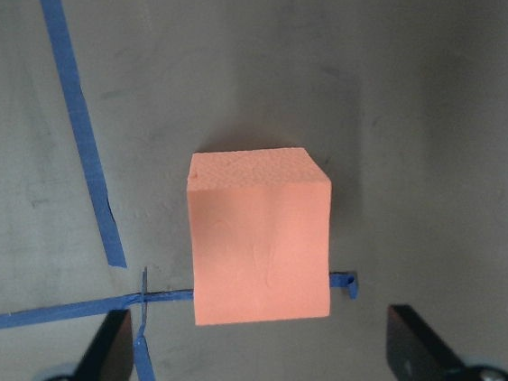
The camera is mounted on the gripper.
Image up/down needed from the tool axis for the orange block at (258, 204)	Up
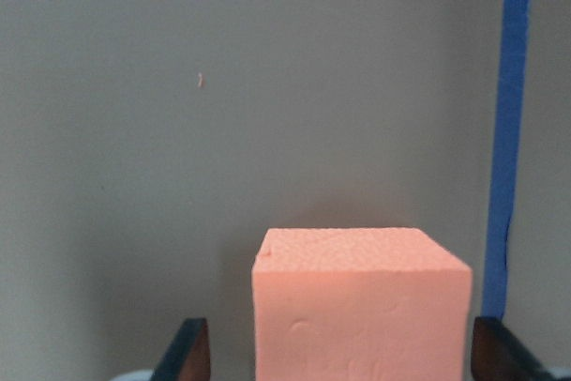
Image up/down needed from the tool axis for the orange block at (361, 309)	Up
